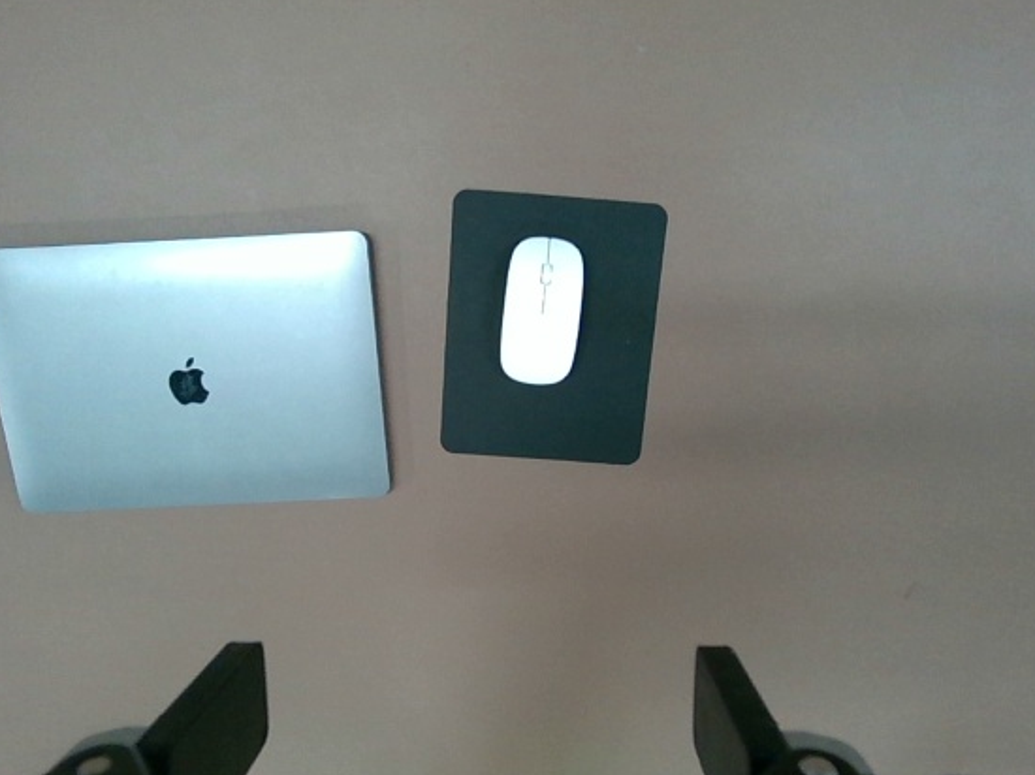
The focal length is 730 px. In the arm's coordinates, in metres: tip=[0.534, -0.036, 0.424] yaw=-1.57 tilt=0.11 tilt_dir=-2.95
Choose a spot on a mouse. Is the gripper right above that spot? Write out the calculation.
Mouse: at (542, 300)
Where the gripper would land: (500, 379)
Offset right in the image ≈ 0.034 m
Offset up in the image ≈ 0.064 m
Image right, in the arm's axes = (cos(yaw), sin(yaw)) = (cos(-1.57), sin(-1.57)) = (0.001, -1.000)
Image up, in the arm's axes = (-sin(yaw), cos(yaw)) = (1.000, 0.001)
Move = offset right * image right + offset up * image up = 0.034 * (0.001, -1.000) + 0.064 * (1.000, 0.001) = (0.064, -0.034) m
New position = tip + move = (0.534, -0.036) + (0.064, -0.034) = (0.598, -0.070) m
Distance to move = sqrt(0.064^2 + (-0.034)^2) = 0.072 m
Lined up (within 0.02 m)? 0.072 >= 0.02, so no
